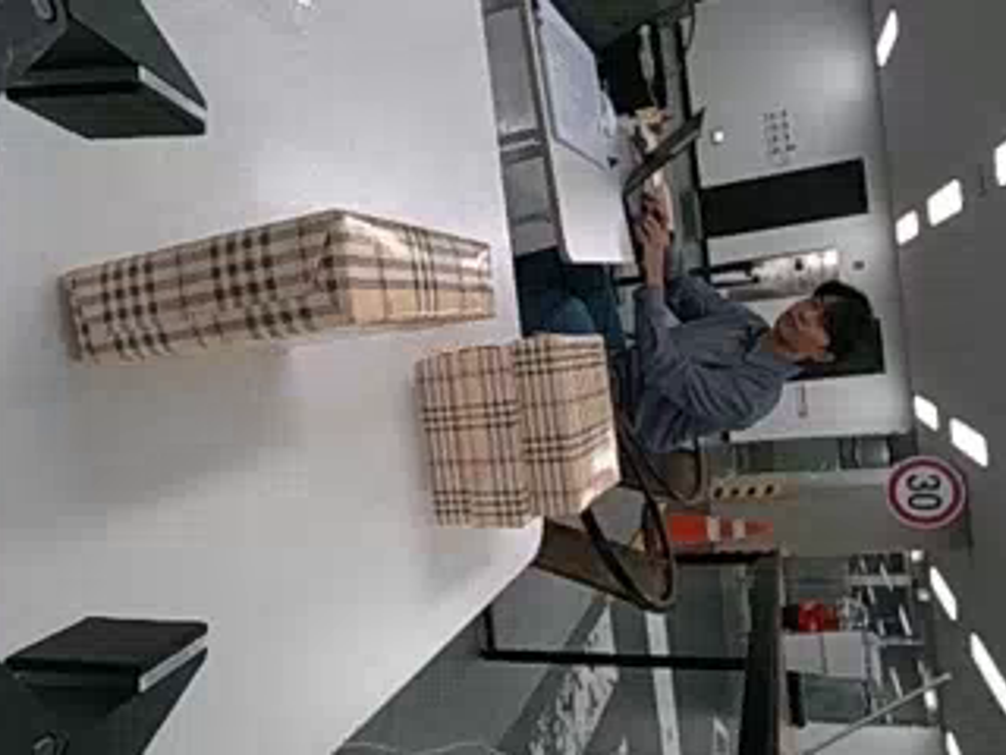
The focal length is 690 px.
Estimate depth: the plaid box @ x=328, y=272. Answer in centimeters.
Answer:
17.7cm or so.
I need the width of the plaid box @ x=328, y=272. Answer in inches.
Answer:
roughly 1.2in
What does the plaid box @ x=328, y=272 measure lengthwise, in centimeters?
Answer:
About 13.9cm.
